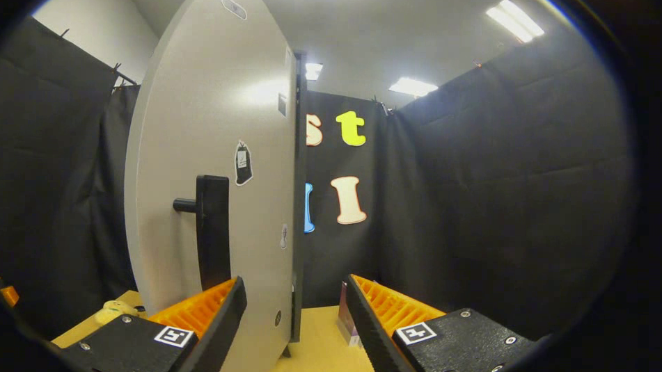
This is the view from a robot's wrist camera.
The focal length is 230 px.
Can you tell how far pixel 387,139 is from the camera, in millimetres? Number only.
1428
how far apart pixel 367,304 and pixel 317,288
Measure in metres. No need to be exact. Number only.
1.12
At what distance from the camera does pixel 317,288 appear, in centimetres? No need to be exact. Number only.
109
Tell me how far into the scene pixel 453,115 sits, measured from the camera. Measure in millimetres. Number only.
955
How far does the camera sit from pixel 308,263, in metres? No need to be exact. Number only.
1.11
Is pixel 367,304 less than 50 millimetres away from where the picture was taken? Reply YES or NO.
NO.
